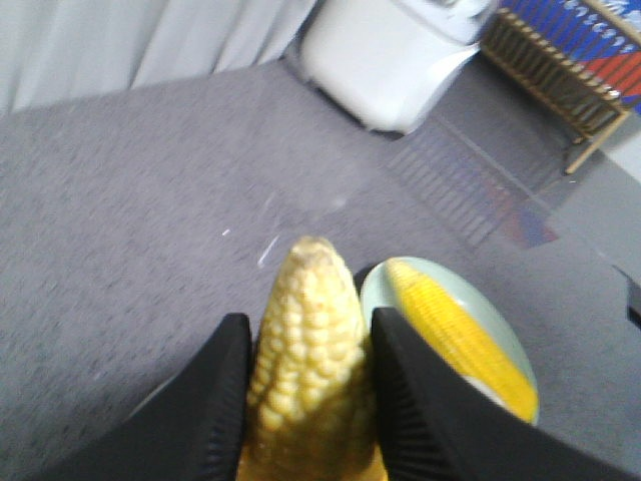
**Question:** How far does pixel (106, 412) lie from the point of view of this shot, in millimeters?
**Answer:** 305

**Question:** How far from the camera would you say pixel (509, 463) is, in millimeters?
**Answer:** 61

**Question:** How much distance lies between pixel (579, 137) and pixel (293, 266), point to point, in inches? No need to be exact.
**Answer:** 52

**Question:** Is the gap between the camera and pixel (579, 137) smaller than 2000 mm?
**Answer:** yes

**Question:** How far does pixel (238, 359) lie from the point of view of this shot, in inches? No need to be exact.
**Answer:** 4

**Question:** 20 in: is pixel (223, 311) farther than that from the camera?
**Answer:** no

